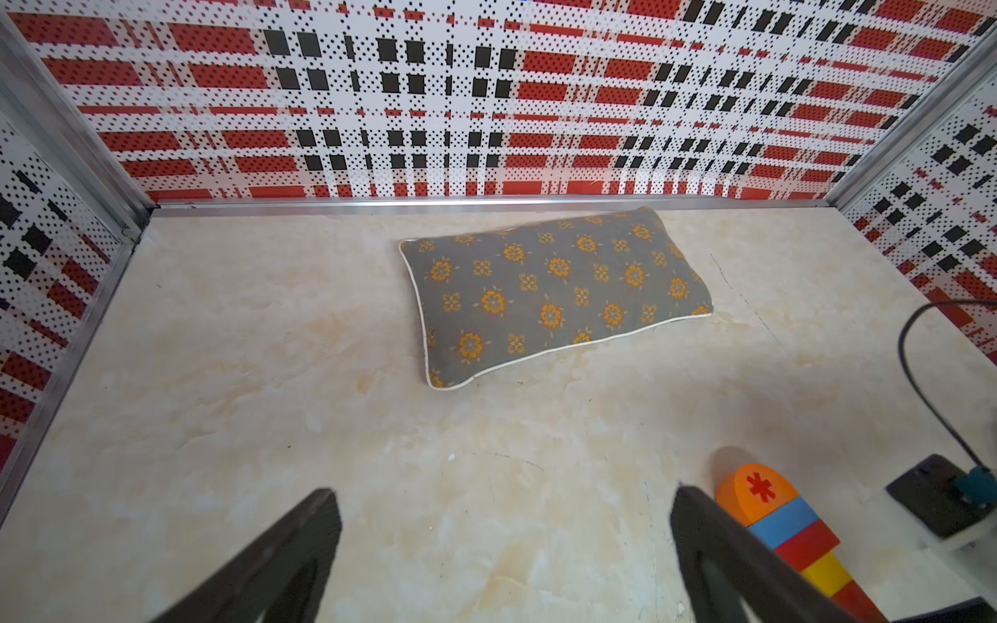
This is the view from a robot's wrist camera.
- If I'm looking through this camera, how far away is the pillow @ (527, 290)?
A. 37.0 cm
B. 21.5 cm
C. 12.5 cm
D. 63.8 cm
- A
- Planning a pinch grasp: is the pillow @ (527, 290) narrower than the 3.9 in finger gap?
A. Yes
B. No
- B
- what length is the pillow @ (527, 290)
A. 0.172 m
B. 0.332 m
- B
